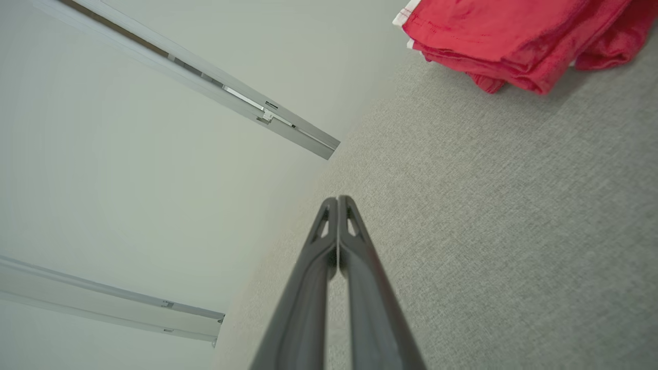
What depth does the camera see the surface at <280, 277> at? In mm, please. 400 millimetres.
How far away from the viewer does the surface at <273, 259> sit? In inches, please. 18.8 inches.
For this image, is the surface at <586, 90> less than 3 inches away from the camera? No.
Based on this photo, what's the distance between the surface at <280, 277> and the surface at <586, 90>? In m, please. 0.400 metres.
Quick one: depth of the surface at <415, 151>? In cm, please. 25.2 centimetres.
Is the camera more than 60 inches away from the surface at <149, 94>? No.
